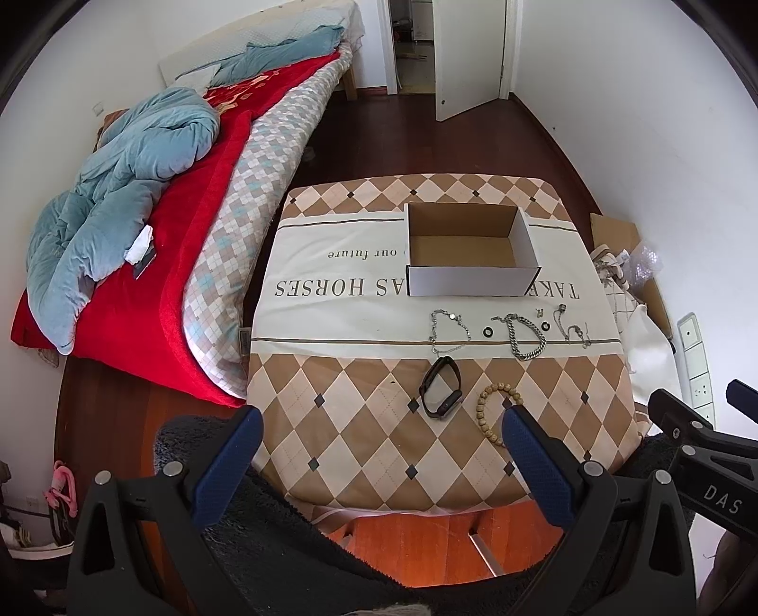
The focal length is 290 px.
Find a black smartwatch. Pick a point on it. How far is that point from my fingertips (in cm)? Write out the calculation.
Where the fingertips would meet: at (380, 397), depth ≈ 13.1 cm
Black smartwatch: at (454, 398), depth ≈ 33.5 cm
Ahead = object depth - fingertip depth = 33.5 - 13.1 = 20.4 cm
Right of the fingertips ≈ 8.8 cm
Down from the fingertips ≈ 5.8 cm
Total distance = √(ahead² + right² + down²) = √(20.4² + 8.8² + 5.8²) = 23.0 cm
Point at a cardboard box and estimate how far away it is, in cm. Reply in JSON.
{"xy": [619, 236], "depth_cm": 69.3}
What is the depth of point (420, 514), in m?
0.299
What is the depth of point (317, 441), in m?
0.336
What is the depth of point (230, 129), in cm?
64.2
